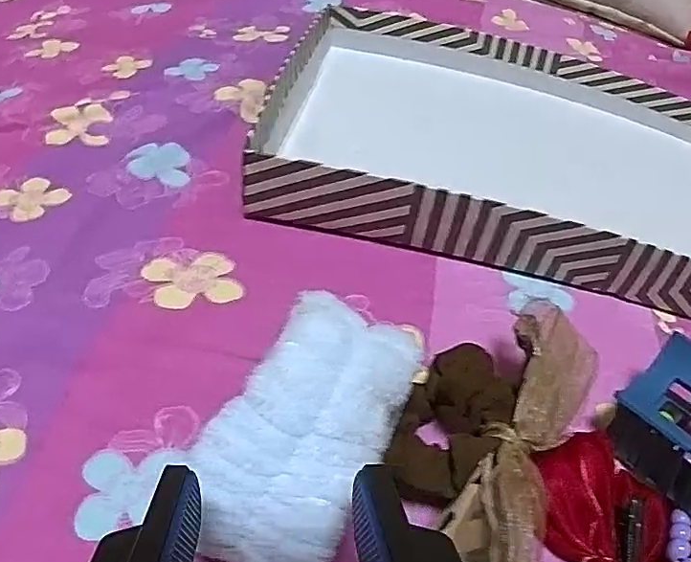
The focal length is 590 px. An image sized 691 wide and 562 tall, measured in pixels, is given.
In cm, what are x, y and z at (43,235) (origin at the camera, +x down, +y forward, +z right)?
(-2.5, 26.0, -14.6)

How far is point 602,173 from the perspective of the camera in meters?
0.358

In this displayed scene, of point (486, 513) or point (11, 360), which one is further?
point (11, 360)

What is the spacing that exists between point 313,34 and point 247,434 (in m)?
0.312

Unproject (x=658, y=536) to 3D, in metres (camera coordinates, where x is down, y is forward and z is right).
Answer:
(0.087, 0.174, 0.114)

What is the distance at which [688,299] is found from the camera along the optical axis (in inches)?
10.34

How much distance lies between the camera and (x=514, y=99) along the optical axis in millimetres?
413

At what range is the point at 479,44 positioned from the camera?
0.416 metres

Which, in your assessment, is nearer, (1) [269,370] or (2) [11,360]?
(1) [269,370]

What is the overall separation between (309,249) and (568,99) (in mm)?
282

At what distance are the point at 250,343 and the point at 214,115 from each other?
0.180 metres

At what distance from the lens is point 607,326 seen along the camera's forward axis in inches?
10.24

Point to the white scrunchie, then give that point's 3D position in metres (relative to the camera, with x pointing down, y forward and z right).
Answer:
[307,445], at (0.042, 0.147, -0.009)

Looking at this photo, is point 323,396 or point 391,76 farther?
point 391,76

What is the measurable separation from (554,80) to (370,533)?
41.3 centimetres

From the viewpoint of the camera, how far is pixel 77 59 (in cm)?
40.9

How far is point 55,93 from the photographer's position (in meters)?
0.366

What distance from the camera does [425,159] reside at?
336mm
